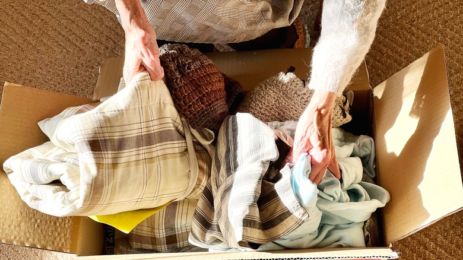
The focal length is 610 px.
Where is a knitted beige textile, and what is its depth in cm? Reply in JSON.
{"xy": [287, 101], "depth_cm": 117.1}
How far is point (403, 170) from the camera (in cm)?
107.3
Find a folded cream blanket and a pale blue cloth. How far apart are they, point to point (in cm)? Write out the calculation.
Folded cream blanket: at (114, 155), depth: about 105.8 cm
Pale blue cloth: at (335, 197), depth: about 106.6 cm
Gap across the image: about 39.4 cm
Depth gap = 106.6 - 105.8 = 0.8 cm
Distance = sqrt(gap across the image^2 + depth gap^2) = sqrt(39.4^2 + 0.8^2) = 39.4 cm
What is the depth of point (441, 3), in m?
1.53
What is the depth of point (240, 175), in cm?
107.9
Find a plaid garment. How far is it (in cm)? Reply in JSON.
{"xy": [245, 190], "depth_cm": 104.5}
